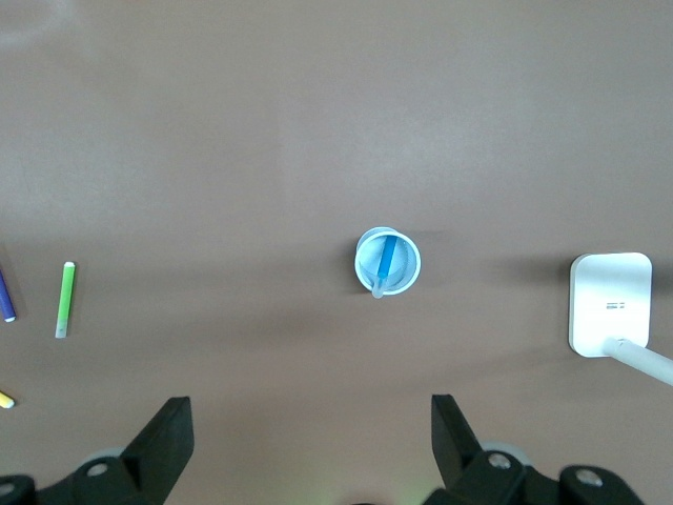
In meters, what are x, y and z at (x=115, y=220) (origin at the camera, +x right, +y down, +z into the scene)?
(-0.369, -0.056, 0.667)

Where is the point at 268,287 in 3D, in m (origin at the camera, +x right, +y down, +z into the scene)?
(-0.116, 0.055, 0.674)

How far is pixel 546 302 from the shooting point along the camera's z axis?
0.66 m

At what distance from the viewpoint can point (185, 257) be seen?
0.67 metres

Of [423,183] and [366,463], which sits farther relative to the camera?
[366,463]

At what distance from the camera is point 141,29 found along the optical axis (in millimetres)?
625

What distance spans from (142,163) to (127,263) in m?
0.17

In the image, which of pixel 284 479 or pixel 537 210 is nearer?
pixel 537 210

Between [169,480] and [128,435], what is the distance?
28.27 inches

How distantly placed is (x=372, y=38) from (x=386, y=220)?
0.28 meters

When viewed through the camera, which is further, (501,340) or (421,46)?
(501,340)

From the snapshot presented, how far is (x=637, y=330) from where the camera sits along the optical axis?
2.128 ft

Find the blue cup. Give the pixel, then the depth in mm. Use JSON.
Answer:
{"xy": [405, 271], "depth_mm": 609}

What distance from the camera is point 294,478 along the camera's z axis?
28.37 inches

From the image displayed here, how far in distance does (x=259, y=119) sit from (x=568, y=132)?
48.2cm

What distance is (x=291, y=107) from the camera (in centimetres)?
63.4

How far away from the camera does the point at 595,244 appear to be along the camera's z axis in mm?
648

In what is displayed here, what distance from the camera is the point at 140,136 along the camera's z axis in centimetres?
64.7
